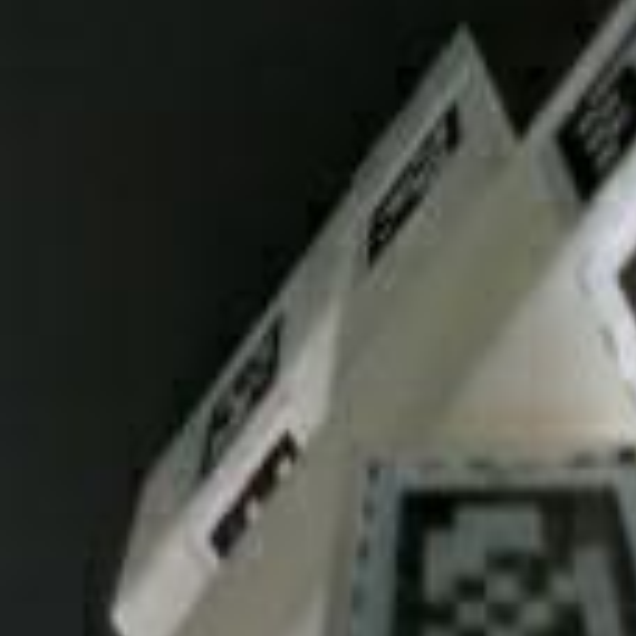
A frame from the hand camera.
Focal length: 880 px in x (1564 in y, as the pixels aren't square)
Verify: pixel (404,198) has smaller depth from the camera than pixel (25,186). Yes or no? Answer: Yes.
Depth to pixel (103,359), please. Answer in millimeters. Answer: 200
Let me know the depth of pixel (80,53). Answer in millimeters. Answer: 188
Camera distance of pixel (304,92)? Answer in millimeters. Answer: 185
